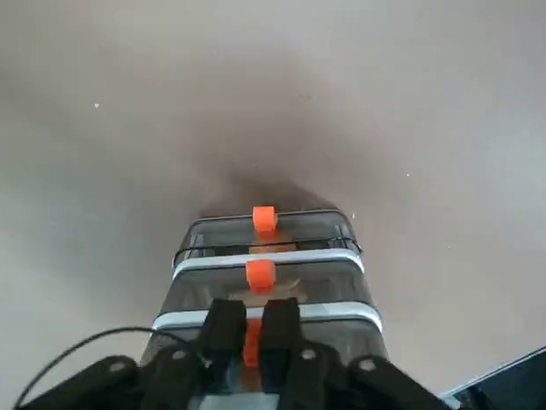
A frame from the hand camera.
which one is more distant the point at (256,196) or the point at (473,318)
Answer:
point at (473,318)
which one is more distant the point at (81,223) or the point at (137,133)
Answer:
point at (81,223)
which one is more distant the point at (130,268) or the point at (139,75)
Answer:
point at (130,268)
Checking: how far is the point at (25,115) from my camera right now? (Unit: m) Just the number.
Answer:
0.240
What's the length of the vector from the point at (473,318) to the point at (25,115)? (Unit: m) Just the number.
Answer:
0.416
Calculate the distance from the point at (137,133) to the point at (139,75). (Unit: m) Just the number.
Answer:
0.040
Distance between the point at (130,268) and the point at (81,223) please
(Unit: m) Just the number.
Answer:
0.056
